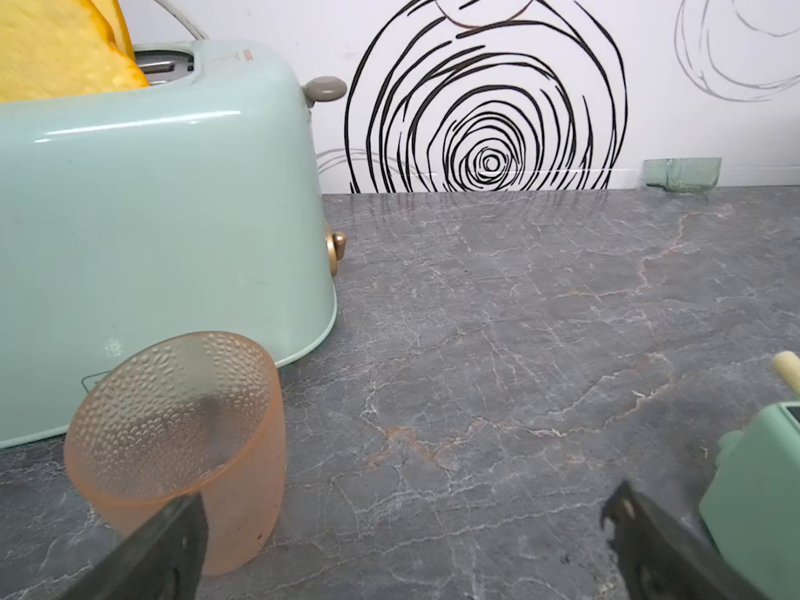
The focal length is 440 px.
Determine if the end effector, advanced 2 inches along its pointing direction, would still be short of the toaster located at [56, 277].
yes
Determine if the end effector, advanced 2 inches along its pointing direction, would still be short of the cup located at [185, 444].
yes
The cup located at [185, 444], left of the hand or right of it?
left
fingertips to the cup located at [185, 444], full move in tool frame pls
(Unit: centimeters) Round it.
11 centimeters left, 8 centimeters down, 9 centimeters forward
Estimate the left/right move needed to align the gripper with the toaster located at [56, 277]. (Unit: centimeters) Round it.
15 centimeters left
